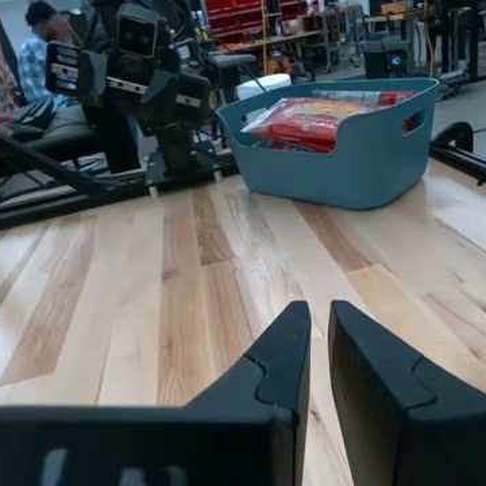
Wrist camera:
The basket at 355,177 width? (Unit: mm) 251 mm
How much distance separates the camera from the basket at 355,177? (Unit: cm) 51.4 cm
